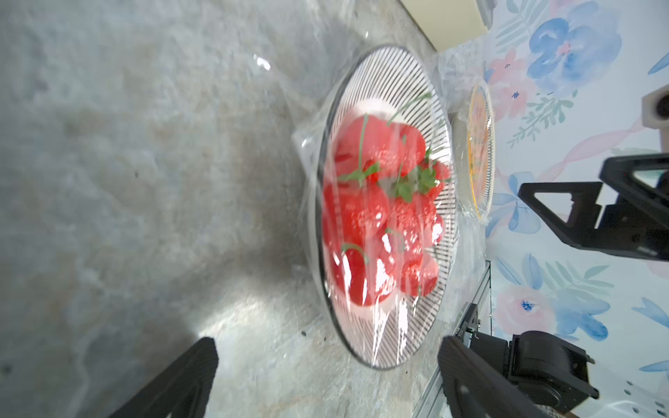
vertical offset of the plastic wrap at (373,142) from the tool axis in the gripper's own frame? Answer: up 60 mm
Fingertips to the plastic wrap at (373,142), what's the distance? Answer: 101 mm
